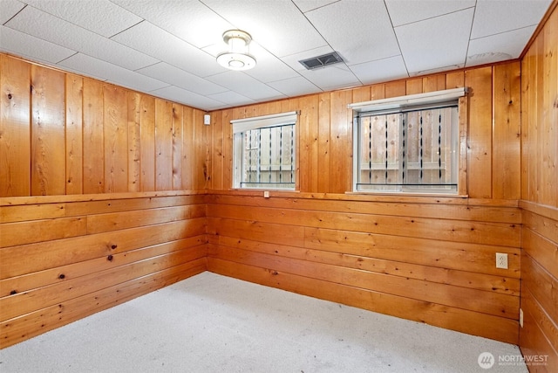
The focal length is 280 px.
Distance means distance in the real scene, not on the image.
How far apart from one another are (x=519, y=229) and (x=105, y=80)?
12.7 feet

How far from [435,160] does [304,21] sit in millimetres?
1790

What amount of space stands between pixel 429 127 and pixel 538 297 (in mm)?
1558

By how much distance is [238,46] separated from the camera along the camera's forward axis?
1.92 meters

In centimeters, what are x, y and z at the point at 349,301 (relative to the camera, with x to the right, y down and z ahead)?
(72, 118, 284)

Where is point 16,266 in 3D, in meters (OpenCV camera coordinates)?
(-2.06, 0.63, 2.16)

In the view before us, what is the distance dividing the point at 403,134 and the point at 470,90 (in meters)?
0.63

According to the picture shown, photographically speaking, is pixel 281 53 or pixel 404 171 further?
pixel 404 171

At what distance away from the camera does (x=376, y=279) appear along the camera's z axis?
2715 millimetres

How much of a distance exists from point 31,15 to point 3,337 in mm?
2284

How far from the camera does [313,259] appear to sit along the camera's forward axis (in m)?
3.07

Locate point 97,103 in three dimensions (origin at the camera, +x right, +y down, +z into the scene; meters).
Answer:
(-1.76, -0.80, 2.68)

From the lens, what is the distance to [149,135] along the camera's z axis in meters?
3.16

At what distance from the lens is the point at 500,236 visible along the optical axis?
2.24 meters

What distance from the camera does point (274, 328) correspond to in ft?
7.93

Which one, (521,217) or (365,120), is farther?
(365,120)

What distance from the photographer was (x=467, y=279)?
2334 mm

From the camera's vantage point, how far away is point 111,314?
2.62 meters

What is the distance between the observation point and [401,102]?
8.59ft

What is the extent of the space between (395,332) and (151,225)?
2.70 meters

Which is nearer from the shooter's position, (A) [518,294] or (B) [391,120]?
(A) [518,294]
